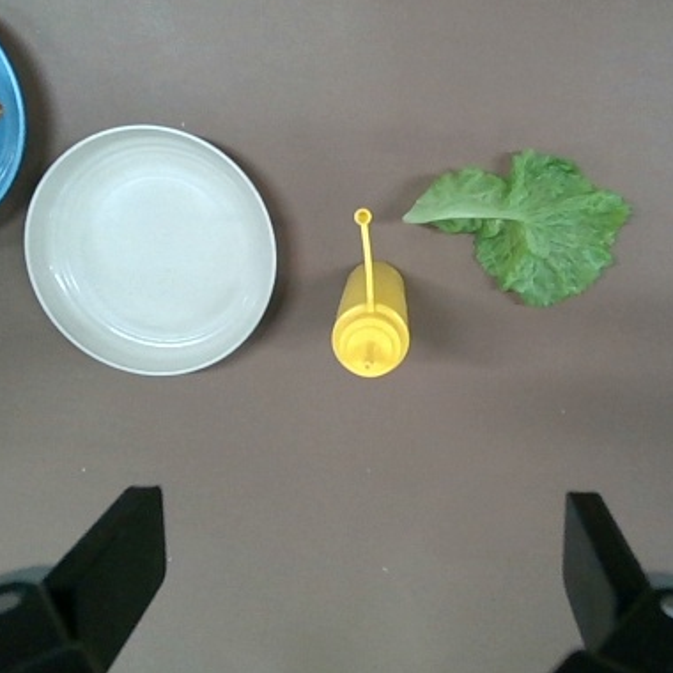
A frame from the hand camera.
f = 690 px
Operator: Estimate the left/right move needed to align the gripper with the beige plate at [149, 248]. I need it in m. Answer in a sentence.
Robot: The side-to-side move that centers the gripper on the beige plate at [149, 248] is 0.200 metres to the left.
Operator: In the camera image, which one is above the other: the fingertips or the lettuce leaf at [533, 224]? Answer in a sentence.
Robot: The lettuce leaf at [533, 224] appears above the fingertips in the camera image.
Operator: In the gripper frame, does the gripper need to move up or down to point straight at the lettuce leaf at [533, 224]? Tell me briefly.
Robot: You'd move up.
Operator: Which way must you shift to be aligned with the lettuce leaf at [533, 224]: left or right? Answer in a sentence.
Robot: To grasp the lettuce leaf at [533, 224], the jaws have to slide right.
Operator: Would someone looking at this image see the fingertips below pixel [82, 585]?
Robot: No.
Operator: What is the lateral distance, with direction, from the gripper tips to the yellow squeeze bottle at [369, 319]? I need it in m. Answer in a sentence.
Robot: Measured left/right from the fingertips, the yellow squeeze bottle at [369, 319] sits 0.015 metres to the left.
